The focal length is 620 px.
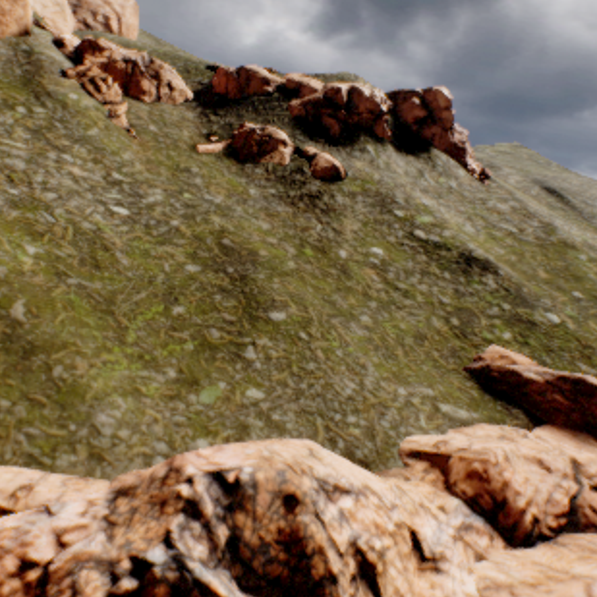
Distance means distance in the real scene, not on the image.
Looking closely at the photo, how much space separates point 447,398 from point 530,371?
6429 millimetres

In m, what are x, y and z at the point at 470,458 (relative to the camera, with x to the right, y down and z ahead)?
(8.26, 7.49, 31.06)

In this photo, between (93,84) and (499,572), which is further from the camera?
(93,84)

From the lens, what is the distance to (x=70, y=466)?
27252mm

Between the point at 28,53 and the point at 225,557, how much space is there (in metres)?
53.6

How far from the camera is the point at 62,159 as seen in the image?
4664cm

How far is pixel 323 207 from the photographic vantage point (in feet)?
177

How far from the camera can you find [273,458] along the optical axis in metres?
23.5

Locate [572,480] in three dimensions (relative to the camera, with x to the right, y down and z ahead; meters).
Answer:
(13.47, 8.68, 31.89)

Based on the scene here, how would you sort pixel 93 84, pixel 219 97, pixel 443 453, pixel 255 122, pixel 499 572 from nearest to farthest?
pixel 499 572, pixel 443 453, pixel 93 84, pixel 255 122, pixel 219 97

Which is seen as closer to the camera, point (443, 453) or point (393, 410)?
point (443, 453)

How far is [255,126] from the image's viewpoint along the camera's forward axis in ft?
202

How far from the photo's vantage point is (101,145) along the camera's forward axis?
1998 inches

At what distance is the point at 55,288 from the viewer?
35.5 meters

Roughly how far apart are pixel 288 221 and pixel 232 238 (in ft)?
21.6

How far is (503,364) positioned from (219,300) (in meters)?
19.4

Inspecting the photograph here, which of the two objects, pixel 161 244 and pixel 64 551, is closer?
pixel 64 551

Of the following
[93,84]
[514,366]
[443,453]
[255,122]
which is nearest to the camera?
[443,453]

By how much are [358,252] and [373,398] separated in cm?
1711

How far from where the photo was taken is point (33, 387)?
2977cm

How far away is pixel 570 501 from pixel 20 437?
1021 inches

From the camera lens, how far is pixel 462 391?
4000 cm

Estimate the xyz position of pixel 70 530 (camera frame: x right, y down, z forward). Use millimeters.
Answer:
(-7129, 7080, 20358)
